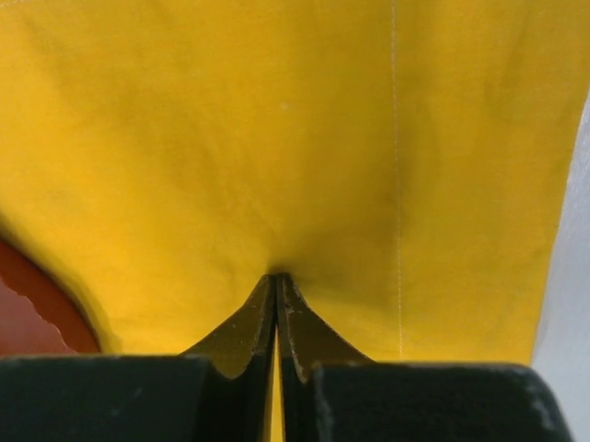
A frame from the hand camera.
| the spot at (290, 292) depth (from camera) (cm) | 12.0 |
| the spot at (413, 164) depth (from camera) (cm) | 10.8 |
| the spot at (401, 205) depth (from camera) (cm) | 11.5 |
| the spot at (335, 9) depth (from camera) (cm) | 9.1 |
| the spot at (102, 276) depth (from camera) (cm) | 15.7 |
